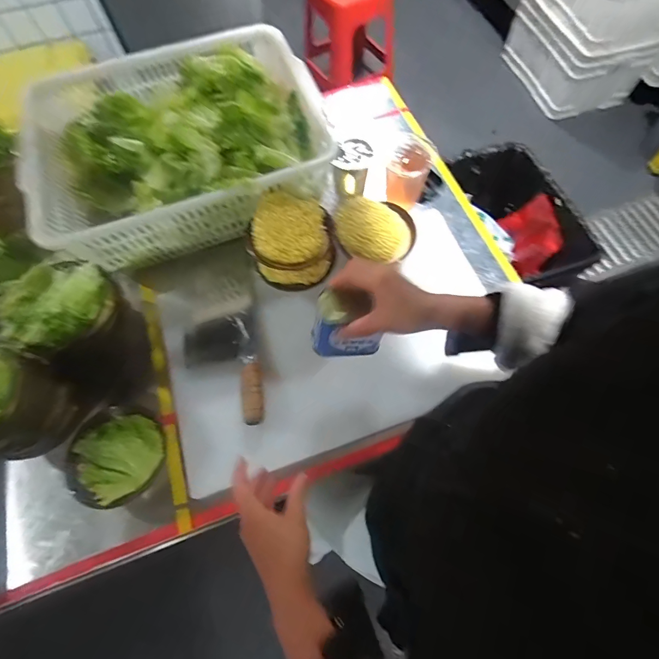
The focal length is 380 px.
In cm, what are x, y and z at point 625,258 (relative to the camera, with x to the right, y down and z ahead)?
(136.0, -32.6, 169.8)

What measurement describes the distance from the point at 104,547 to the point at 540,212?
1.249m

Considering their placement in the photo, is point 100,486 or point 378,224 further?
point 378,224

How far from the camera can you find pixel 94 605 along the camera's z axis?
1.216 metres

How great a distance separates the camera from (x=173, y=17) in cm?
158.4

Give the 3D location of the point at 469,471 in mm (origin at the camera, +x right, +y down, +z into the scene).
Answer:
(182, 184, 485)

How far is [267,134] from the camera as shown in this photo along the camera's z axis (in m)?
0.659

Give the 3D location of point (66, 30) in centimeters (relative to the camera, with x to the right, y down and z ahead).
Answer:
(-98.4, -112.1, 145.1)

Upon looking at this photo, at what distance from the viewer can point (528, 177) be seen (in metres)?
1.097

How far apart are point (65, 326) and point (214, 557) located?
48.14 inches

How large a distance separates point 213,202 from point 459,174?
837mm

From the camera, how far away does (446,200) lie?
768mm

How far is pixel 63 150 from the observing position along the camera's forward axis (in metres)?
0.694

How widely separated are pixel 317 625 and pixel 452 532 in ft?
0.681

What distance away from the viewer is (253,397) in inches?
22.44

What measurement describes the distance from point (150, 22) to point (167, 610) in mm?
2228

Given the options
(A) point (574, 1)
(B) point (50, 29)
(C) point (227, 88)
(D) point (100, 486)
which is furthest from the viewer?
(A) point (574, 1)

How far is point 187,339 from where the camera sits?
64.3 centimetres

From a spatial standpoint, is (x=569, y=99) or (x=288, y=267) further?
(x=569, y=99)

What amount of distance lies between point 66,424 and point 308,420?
14.31 inches

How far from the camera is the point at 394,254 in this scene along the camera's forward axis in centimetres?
64.7

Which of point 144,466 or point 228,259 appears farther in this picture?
point 228,259

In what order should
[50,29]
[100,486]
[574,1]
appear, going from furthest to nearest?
[574,1]
[50,29]
[100,486]
